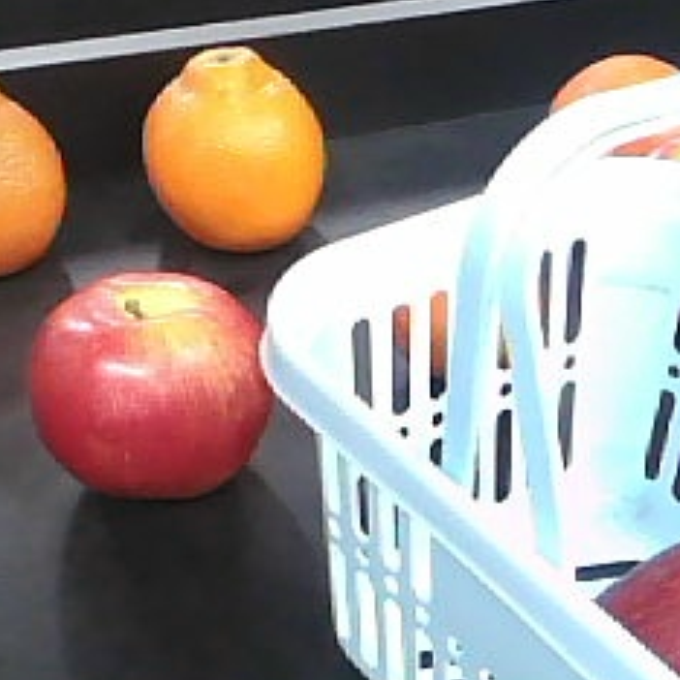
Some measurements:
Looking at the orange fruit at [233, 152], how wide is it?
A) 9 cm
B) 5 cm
A
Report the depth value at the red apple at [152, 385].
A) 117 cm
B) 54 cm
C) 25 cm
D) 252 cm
B
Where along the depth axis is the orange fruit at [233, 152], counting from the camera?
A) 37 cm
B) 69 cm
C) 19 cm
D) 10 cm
B
